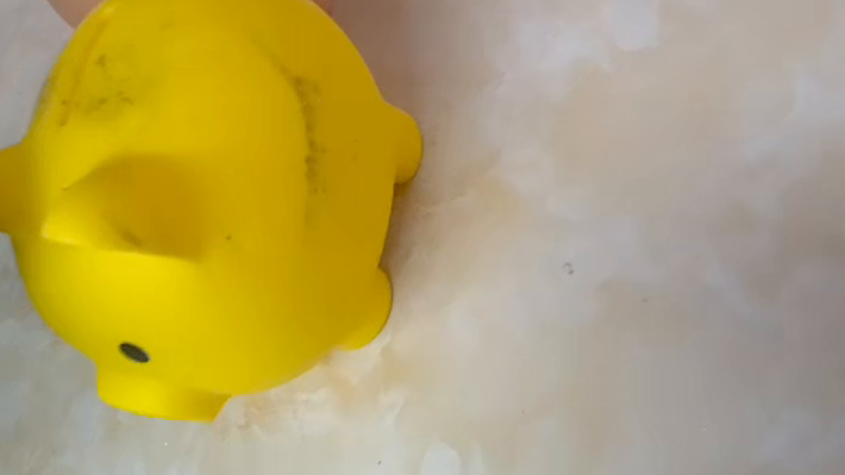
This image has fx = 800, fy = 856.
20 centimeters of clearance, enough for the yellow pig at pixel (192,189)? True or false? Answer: True
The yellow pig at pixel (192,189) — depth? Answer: 18.2 centimeters
